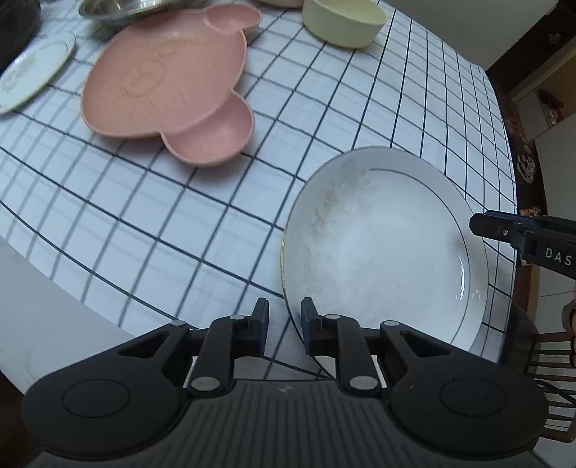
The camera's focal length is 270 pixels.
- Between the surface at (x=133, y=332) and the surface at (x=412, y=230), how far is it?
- 24.4 cm
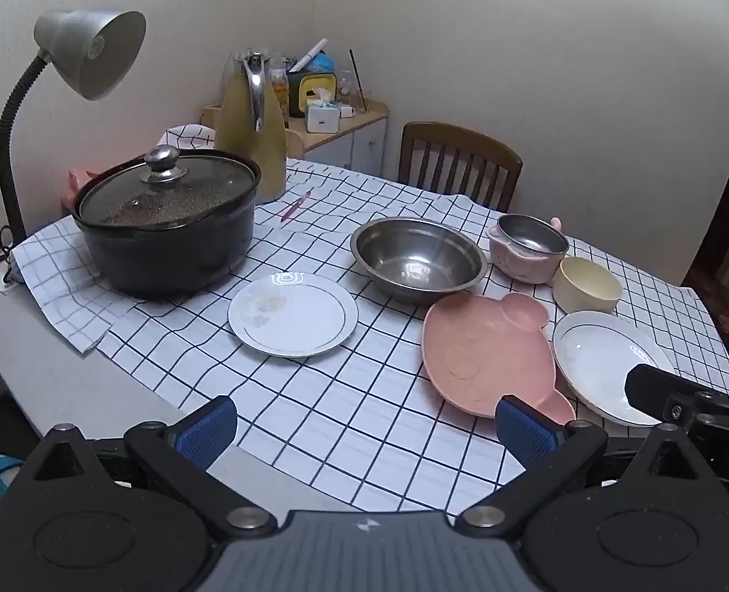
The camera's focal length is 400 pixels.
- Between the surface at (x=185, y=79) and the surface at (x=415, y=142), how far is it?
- 82.1 cm
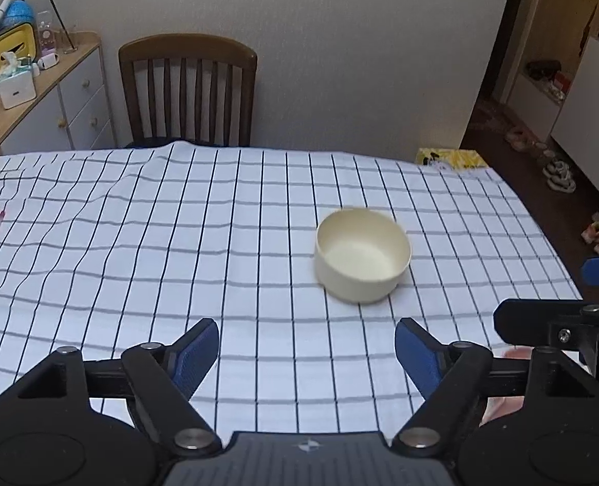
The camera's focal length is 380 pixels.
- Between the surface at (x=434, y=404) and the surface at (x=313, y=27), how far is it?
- 118.3 cm
